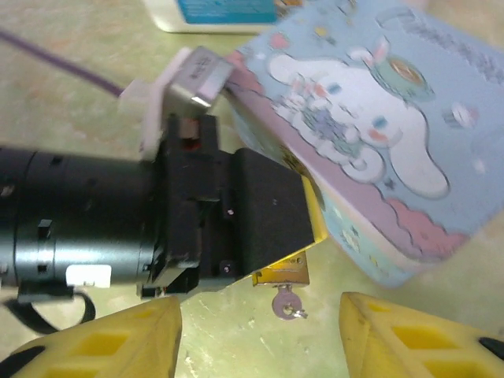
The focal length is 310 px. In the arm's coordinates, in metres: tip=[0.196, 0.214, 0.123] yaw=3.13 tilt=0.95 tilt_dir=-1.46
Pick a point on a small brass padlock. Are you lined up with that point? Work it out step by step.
Small brass padlock: pixel (283, 272)
Spot straight below the gripper: (290, 334)
Error right in the image ≈ 0.003 m
Error up in the image ≈ 0.026 m
Image right, in the arm's axes = (cos(yaw), sin(yaw)) = (cos(3.13), sin(3.13)) = (-1.000, 0.012)
Image up, in the arm's axes = (-sin(yaw), cos(yaw)) = (-0.012, -1.000)
Move = error right × image right + error up × image up = 0.003 × (-1.000, 0.012) + 0.026 × (-0.012, -1.000) = (-0.003, -0.026) m
New position = tip + move = (0.196, 0.214) + (-0.003, -0.026) = (0.193, 0.188) m
Length of the move = √((-0.003)² + (-0.026)²) = 0.026 m
Lined up (within 0.02 m)? 0.026 ≥ 0.02, so no
